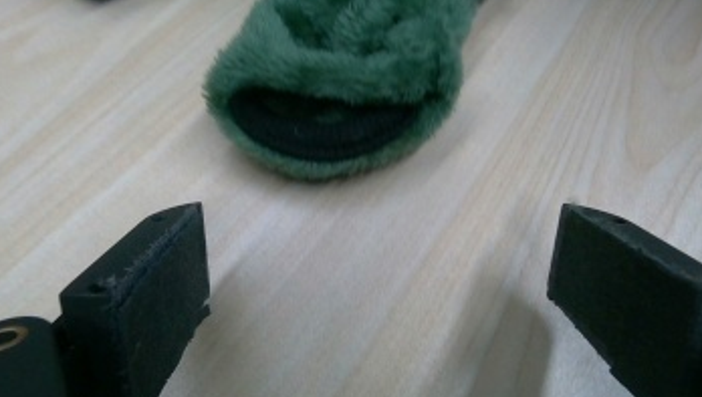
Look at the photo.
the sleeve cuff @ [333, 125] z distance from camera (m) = 0.11
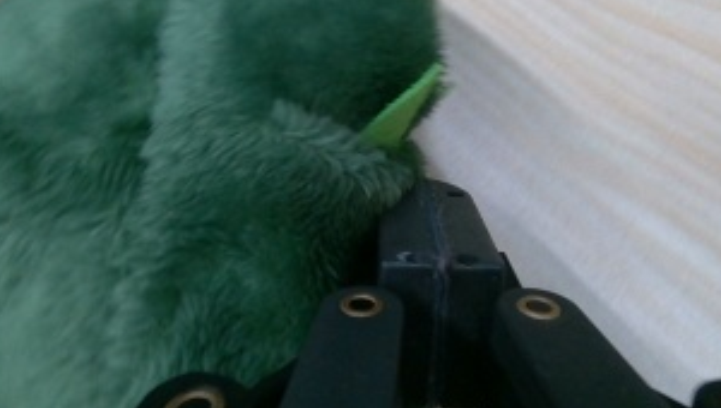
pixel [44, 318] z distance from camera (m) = 0.09
